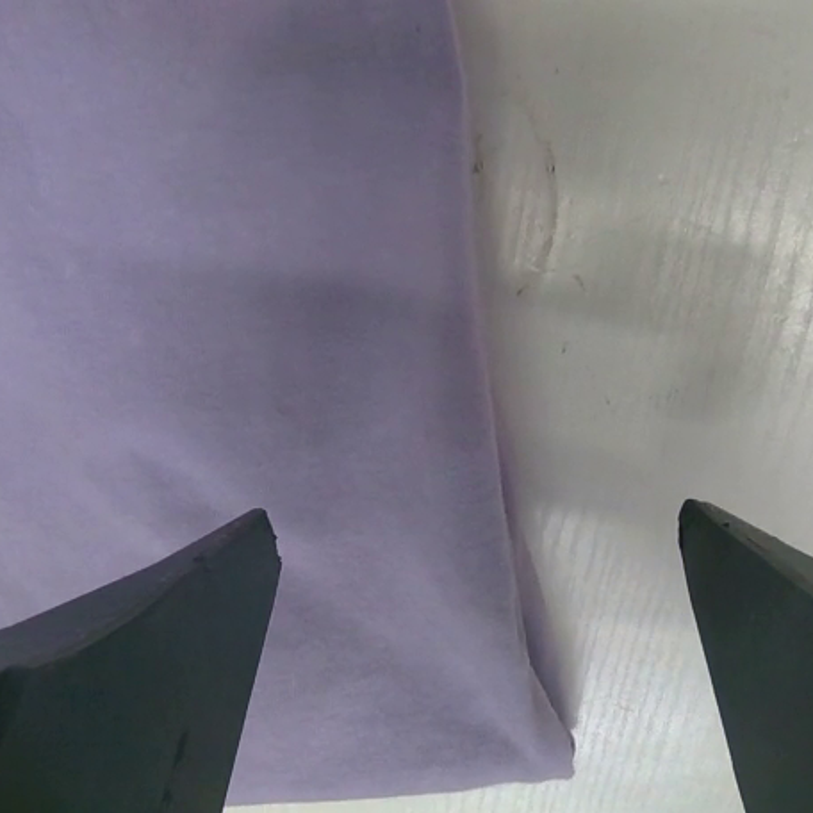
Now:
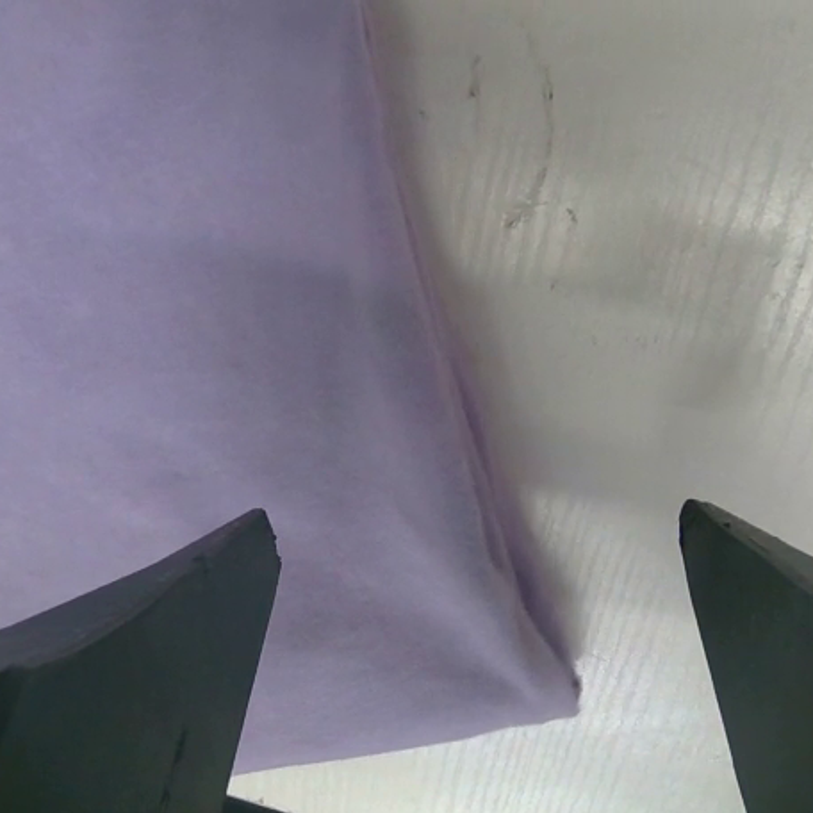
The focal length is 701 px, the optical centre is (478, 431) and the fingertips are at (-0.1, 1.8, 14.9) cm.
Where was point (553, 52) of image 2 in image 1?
[554, 129]
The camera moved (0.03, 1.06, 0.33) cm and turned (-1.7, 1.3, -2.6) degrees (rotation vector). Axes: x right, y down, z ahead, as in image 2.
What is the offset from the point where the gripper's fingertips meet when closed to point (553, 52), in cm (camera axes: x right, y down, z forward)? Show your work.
In image 1: (554, 129)
Lens distortion: small
Corrected for the turn = (554, 129) rotated by (1.7, -1.3, 2.6) degrees = (553, 108)
Shift in y = 108 − 52 = 56 px
Pixels from centre = 108 − 431 = -323 px
Depth = (focal length × move down − pixels from centre × move ahead) / shift = (701 × 1.06 − (-323) × 0.33) / 56 = (743.06 − (-106.59)) / 56 = 849.65 / 56 = 15.2 cm
Right of the camera = (x − centre x) × depth / focal length = (553 − 478) × 15.2 / 701 = 1.6 cm
Down from the camera = (y − centre y) × depth / focal length = (52 − 431) × 15.2 / 701 = -8.2 cm
From the fingertips = (right, down, depth) − fingertips = (1.6, -8.2, 15.2) − (-0.1, 1.8, 14.9) = (1.7, -10.0, 0.3) cm
Between the fingers? no
